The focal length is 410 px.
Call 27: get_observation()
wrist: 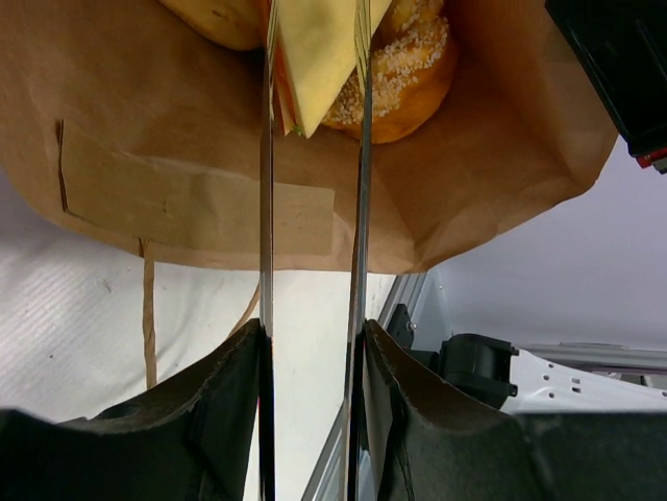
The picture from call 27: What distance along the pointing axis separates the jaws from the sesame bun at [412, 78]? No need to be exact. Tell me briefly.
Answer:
Looks like 18 cm.
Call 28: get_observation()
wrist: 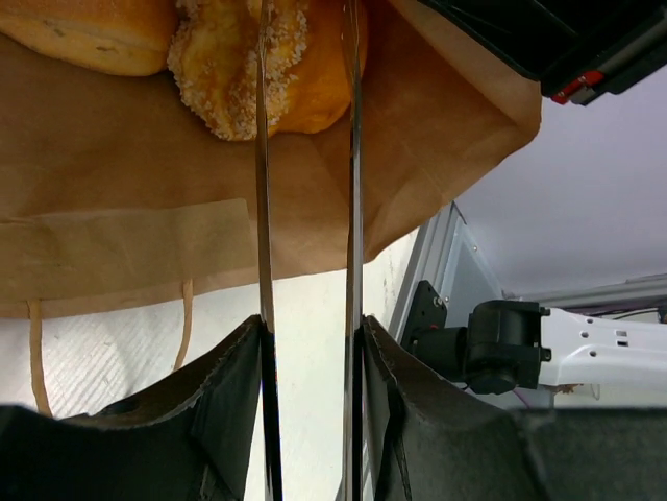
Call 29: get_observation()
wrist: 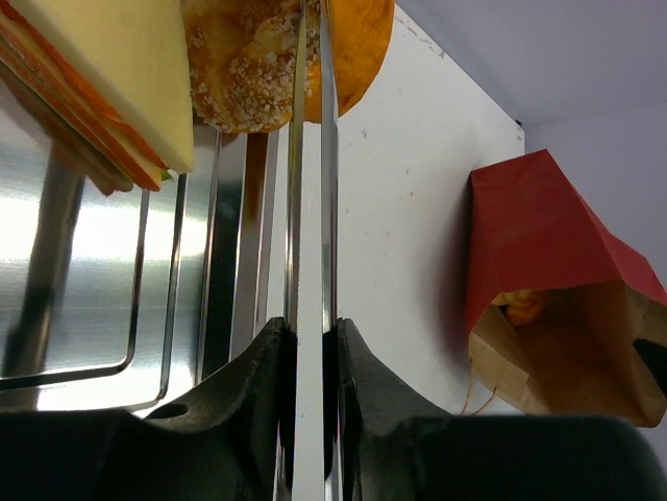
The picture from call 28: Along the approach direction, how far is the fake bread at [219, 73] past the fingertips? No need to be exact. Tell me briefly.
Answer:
About 18 cm.
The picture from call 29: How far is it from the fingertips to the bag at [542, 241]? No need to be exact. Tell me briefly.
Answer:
About 39 cm from the bag at [542, 241].
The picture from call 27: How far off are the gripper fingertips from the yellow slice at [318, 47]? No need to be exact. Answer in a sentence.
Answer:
That's about 14 cm.
